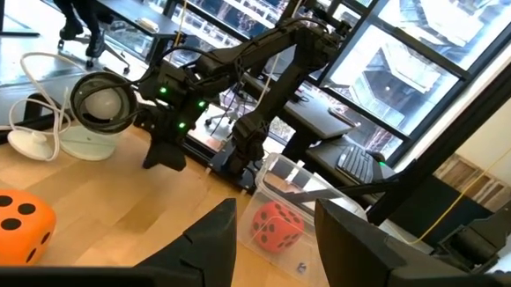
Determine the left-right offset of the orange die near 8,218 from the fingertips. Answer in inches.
10.8in to the left

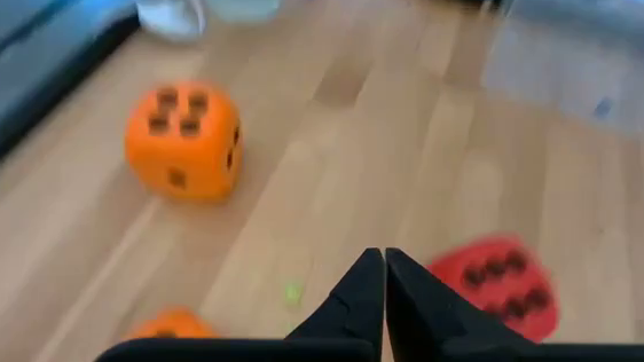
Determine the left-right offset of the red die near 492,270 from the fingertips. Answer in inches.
4.6in to the right

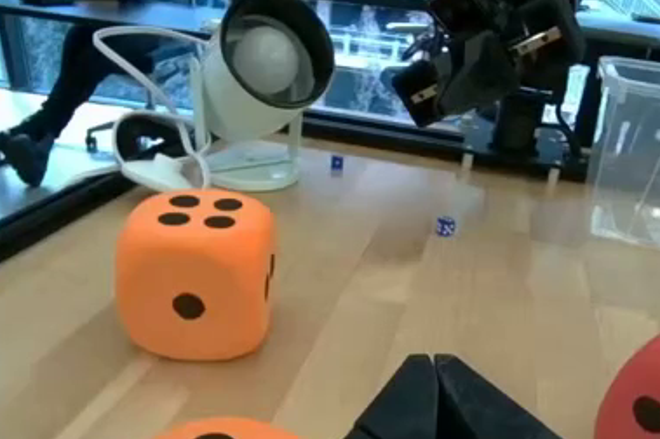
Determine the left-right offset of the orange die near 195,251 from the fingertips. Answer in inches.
4.8in to the left

